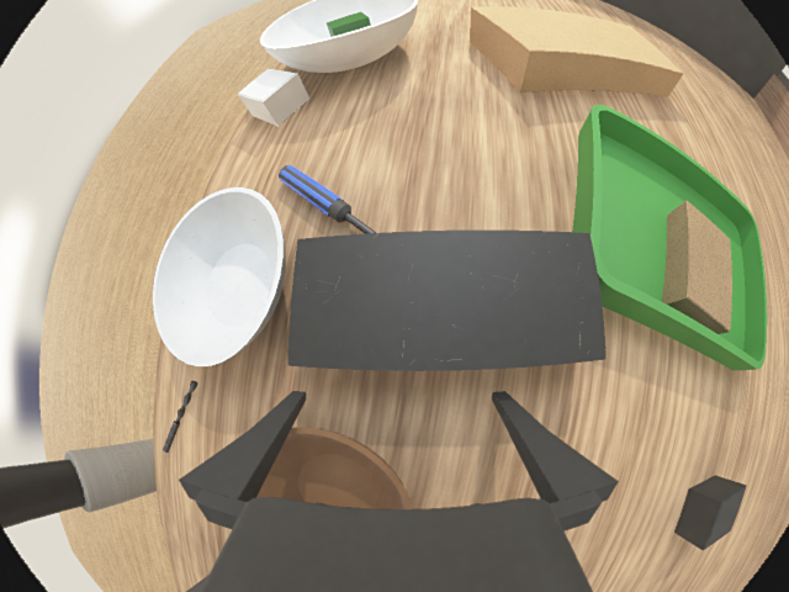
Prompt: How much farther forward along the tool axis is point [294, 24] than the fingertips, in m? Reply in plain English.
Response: The approach-axis offset between the TCP and point [294, 24] is 0.128 m.

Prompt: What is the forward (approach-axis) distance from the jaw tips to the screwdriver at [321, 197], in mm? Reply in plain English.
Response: The along-axis distance from the fingertips to the screwdriver at [321, 197] works out to 52 mm.

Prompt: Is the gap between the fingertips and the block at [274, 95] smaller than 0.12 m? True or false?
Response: False.

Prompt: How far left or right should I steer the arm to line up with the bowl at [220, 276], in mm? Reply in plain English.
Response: Measured sideways from the fingers, the position of the bowl at [220, 276] is 124 mm to the left.

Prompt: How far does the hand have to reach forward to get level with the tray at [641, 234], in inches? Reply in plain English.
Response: The tray at [641, 234] lies ahead of the gripper tips, along the gripper axis, by 1.3 in.

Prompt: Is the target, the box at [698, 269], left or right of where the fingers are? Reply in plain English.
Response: Horizontally, the box at [698, 269] is offset from the gripper to the right.

